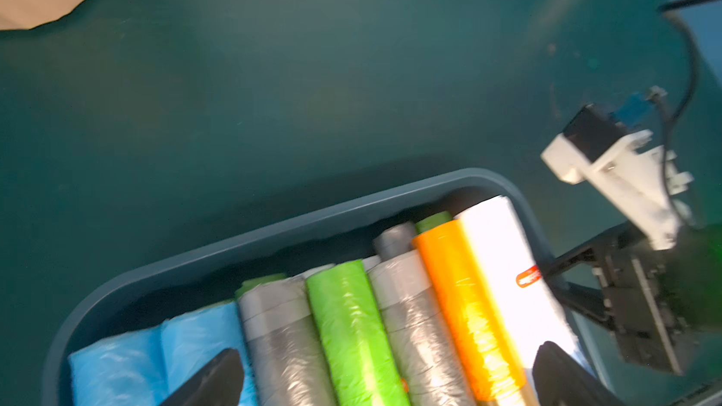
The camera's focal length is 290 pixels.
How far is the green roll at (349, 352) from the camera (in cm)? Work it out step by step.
True size ≈ 4.1 cm
Edge pixels: (327, 359), (388, 341)
Size in the image = sqrt((388 - 327)^2 + (359 - 341)^2) = 64 px
Depth = focal length * true size / size in the image = 290 * 4.1 / 64 = 18.6 cm
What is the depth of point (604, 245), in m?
0.195
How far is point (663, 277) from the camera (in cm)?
17.2
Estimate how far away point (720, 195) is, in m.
0.401
